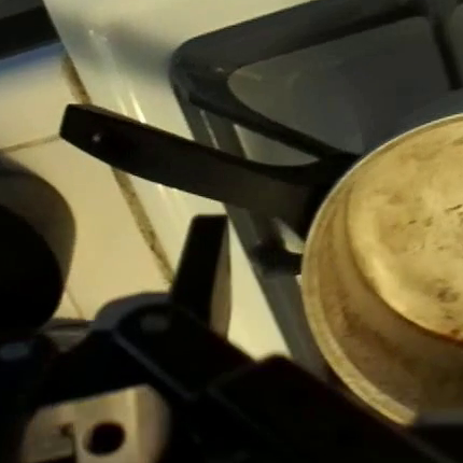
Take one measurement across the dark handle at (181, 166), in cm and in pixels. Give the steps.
True size ≈ 10.1 cm
Edge pixels: (75, 147), (325, 194)
Size in pixels = √((325 - 75)² + (194 - 147)²) = 254 px
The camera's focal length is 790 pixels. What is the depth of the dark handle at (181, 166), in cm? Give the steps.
Depth = focal length · true size / size in pixels = 790 · 10.1 / 254 = 31.4 cm
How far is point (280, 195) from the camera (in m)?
0.315
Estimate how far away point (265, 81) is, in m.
0.384
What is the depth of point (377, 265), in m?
0.375
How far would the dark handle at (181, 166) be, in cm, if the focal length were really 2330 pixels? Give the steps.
Depth = focal length · true size / size in pixels = 2330 · 10.1 / 254 = 92.6 cm
